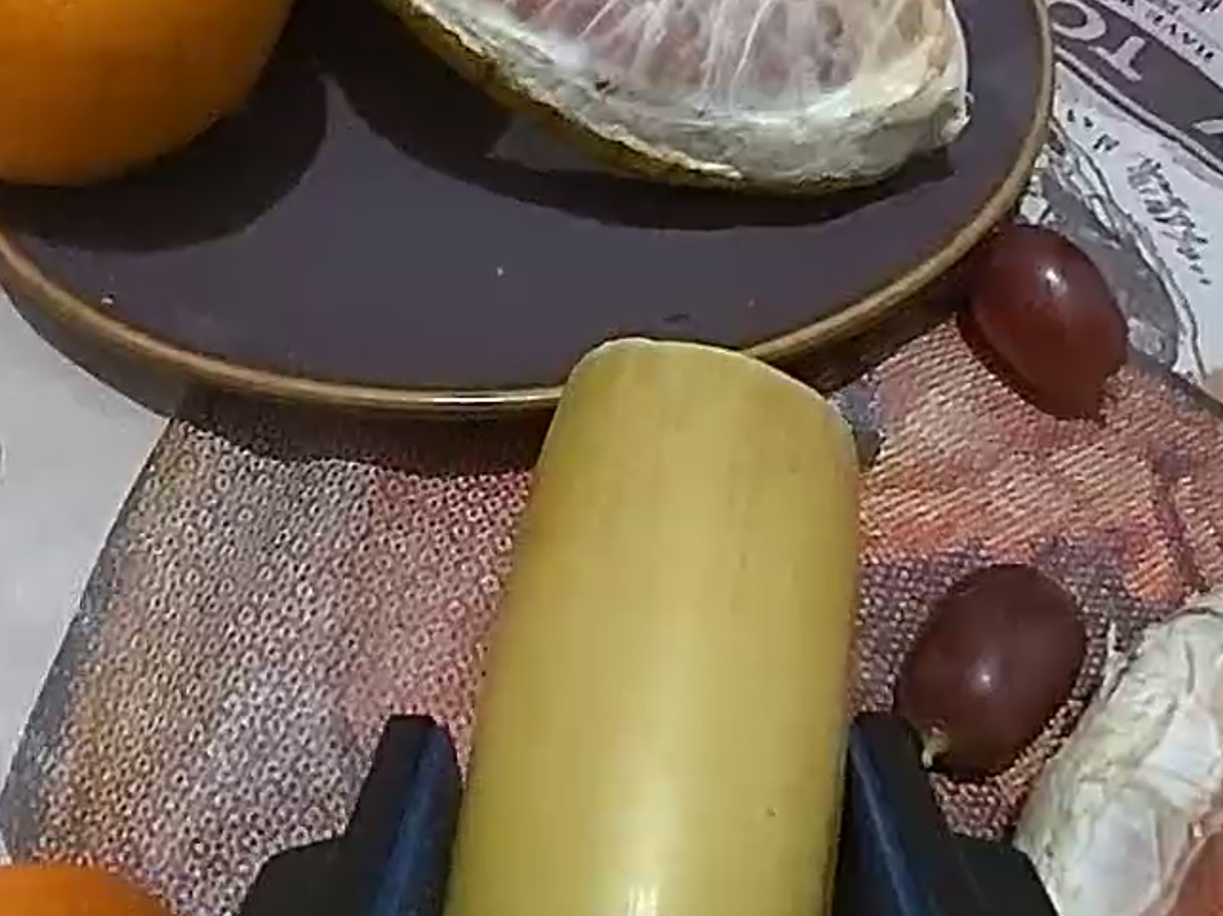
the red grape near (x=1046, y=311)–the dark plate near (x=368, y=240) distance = 9 cm
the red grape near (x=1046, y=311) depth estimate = 15 cm
